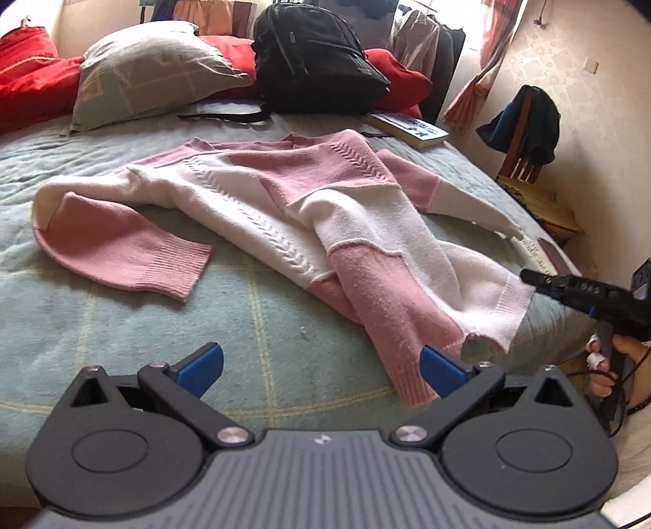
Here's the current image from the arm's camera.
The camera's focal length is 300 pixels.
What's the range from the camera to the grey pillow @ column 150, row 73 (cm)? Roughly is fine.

50 cm

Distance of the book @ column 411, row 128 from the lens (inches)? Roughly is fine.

32 in

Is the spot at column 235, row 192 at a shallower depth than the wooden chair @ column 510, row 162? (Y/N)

Y

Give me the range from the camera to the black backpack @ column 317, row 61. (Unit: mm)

589 mm

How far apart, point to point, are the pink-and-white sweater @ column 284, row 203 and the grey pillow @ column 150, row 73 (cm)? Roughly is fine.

55 cm

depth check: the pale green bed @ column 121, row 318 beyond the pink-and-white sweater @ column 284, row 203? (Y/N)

N

